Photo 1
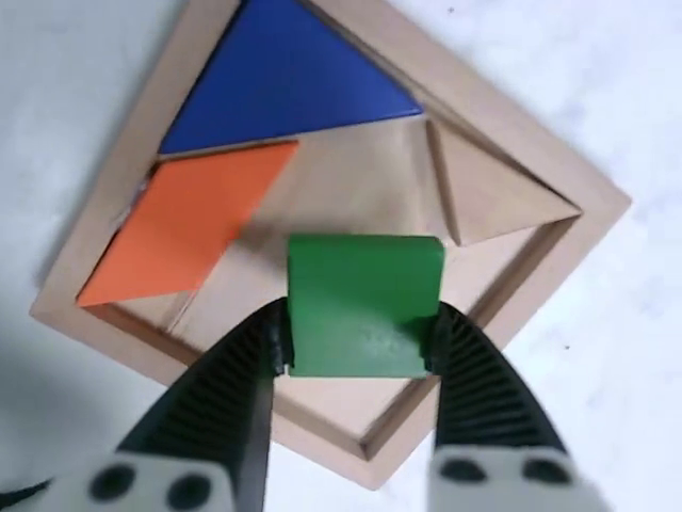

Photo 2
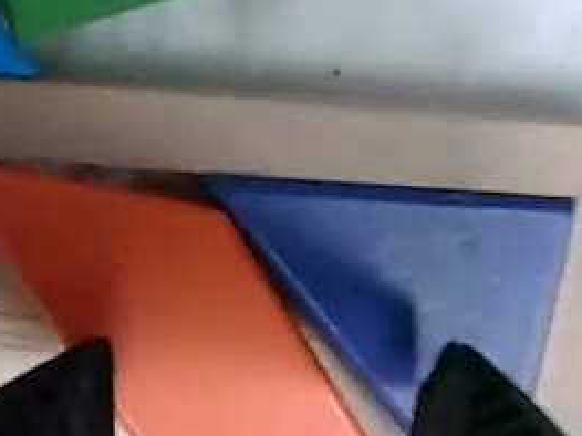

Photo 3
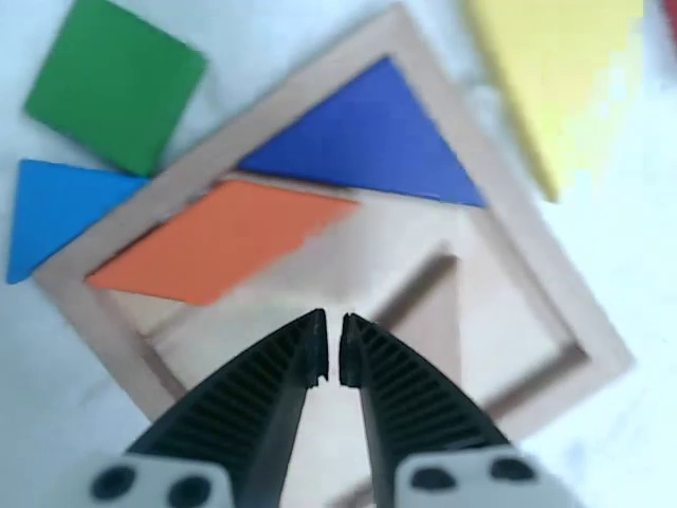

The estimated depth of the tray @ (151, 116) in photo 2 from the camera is 11 centimeters.
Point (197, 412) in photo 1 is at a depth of 9 centimeters.
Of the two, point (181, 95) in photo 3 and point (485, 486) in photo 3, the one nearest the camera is point (485, 486) in photo 3.
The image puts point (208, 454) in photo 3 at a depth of 8 centimeters.
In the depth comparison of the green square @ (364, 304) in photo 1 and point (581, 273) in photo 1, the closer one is the green square @ (364, 304) in photo 1.
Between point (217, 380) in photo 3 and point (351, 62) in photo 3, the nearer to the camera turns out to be point (217, 380) in photo 3.
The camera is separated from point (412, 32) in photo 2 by 13 centimeters.
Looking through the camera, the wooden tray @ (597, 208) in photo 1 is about 14 centimeters away.
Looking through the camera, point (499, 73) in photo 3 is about 13 centimeters away.
